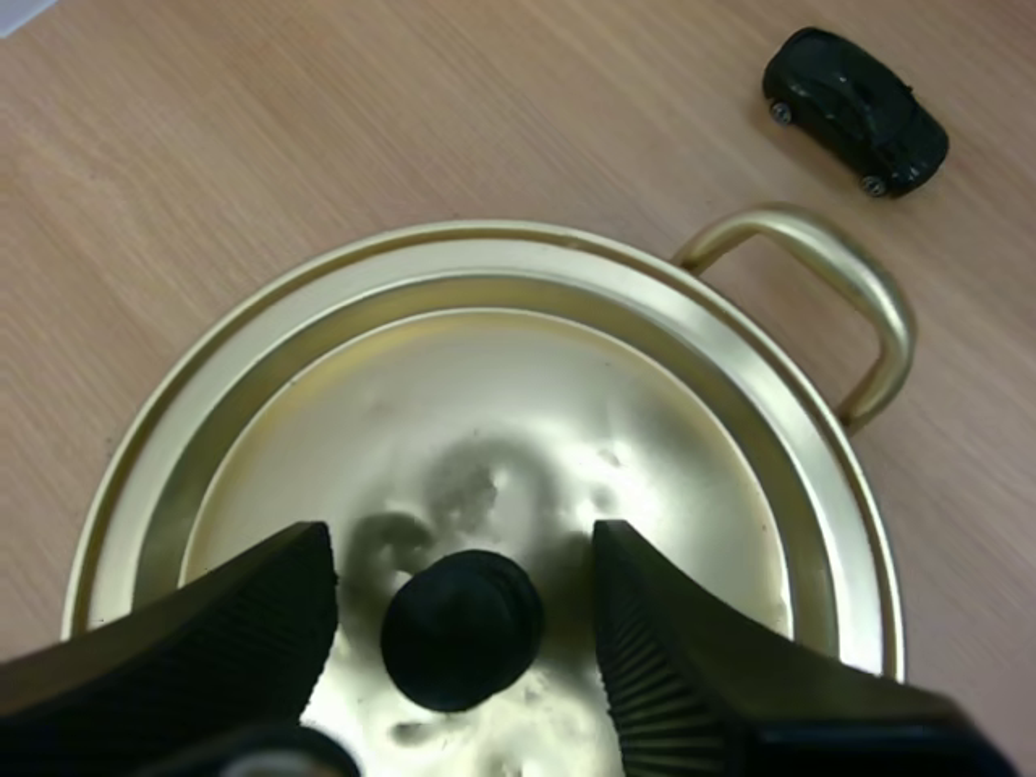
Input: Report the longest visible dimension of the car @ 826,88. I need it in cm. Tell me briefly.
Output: I'd guess 6.6 cm.
